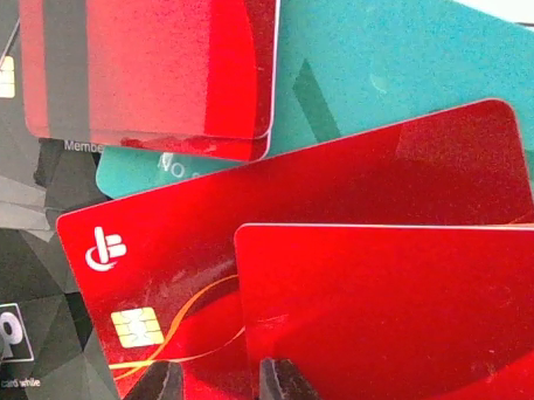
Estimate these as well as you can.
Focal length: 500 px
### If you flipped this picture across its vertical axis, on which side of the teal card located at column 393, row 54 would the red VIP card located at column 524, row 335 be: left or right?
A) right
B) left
B) left

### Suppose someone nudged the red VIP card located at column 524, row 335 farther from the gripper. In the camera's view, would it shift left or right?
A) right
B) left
A) right

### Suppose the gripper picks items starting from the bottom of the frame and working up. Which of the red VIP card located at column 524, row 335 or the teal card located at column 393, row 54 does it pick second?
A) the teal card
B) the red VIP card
A) the teal card

